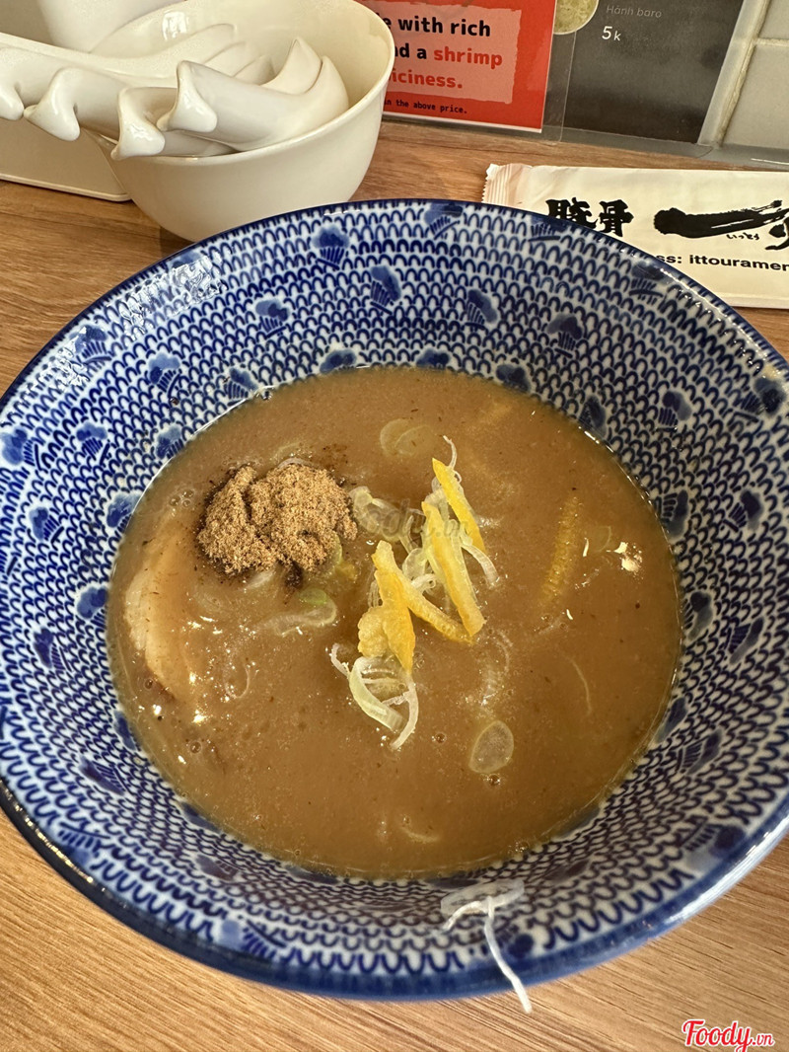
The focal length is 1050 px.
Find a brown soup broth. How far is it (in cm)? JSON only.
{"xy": [517, 667], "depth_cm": 25.4}
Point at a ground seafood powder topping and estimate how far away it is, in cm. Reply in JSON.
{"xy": [276, 520], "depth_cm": 26.9}
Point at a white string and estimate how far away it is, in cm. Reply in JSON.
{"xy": [489, 911], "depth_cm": 19.4}
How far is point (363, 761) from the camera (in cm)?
24.4
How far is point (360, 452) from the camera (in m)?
0.292
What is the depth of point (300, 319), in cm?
29.2
